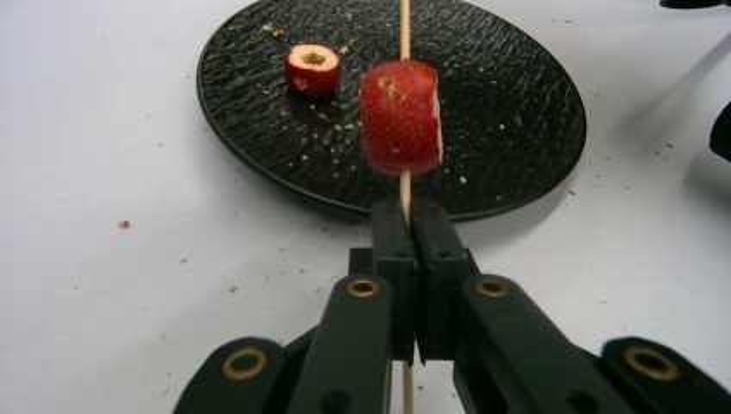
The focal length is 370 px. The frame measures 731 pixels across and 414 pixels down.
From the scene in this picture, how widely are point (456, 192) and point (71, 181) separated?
0.170 meters

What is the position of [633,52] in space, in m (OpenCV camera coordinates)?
(0.217, -0.124, 0.297)

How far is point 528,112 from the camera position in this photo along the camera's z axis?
20.8 centimetres

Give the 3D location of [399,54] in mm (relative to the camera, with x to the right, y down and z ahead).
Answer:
(22, -98, 239)

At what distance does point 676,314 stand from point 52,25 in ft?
1.230

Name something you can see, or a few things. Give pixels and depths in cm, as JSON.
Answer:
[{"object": "black plate", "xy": [518, 104], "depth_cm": 21.4}, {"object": "thin wooden skewer", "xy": [404, 187], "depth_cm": 9.9}]

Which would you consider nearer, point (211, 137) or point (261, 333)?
point (261, 333)

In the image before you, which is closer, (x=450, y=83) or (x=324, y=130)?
(x=324, y=130)

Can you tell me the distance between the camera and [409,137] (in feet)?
0.298

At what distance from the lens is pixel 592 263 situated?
0.551 feet

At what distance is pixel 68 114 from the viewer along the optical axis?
190 mm

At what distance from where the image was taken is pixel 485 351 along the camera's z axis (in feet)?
0.199

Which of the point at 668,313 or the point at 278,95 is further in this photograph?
the point at 278,95

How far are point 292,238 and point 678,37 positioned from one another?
382mm

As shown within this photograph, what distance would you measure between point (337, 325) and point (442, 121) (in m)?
0.164

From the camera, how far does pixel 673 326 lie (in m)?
0.153

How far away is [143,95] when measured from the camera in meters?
0.205

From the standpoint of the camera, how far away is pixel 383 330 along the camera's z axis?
2.38 inches
